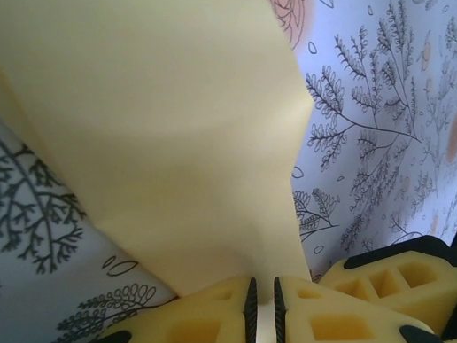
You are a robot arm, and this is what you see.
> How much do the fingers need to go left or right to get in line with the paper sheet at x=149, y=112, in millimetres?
left by 22
